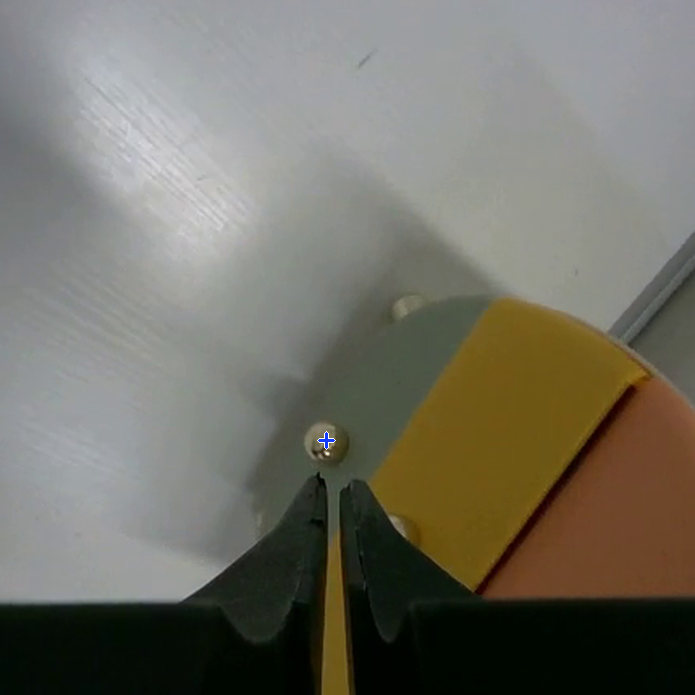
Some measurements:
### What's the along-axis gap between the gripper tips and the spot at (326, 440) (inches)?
4.5

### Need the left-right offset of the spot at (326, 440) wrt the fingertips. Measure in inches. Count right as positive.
-0.2

